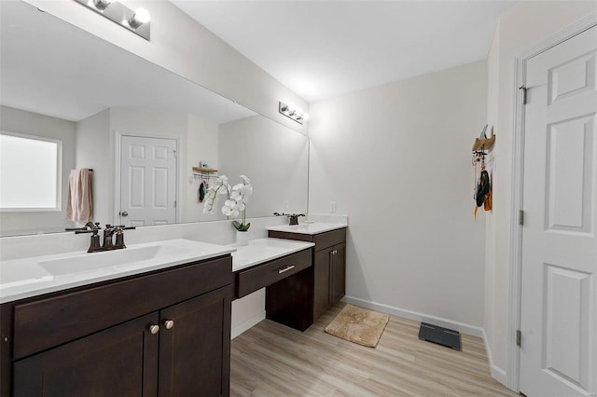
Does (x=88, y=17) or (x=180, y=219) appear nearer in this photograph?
(x=88, y=17)

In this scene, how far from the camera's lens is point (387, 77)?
8.38ft

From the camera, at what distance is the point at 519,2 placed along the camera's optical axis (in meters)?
1.60

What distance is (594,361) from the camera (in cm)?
124

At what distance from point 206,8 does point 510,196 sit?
2323 millimetres

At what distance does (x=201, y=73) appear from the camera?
1820 millimetres

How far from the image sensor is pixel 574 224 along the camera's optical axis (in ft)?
4.35

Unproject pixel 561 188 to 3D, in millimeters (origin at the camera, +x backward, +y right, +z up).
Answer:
(-1375, 1445, 54)

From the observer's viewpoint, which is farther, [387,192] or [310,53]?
[387,192]

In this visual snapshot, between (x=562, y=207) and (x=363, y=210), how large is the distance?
1584 millimetres

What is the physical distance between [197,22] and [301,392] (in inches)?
102

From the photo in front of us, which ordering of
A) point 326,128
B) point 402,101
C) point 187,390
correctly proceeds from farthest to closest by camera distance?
1. point 326,128
2. point 402,101
3. point 187,390

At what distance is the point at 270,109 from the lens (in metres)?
2.51

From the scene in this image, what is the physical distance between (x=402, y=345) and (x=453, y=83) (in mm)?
2375

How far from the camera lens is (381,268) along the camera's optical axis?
2.67 metres

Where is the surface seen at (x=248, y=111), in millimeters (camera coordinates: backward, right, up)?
(-2221, -444, 775)

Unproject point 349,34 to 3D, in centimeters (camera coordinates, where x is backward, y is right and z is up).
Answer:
(-193, 39, 126)

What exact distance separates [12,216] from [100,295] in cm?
64

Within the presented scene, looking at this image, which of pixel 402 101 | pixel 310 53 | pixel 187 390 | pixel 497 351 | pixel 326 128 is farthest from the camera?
pixel 326 128

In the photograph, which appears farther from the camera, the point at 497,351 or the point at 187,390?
the point at 497,351

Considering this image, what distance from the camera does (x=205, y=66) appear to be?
6.07 ft

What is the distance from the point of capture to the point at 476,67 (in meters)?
2.24

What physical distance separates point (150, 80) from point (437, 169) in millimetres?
2442
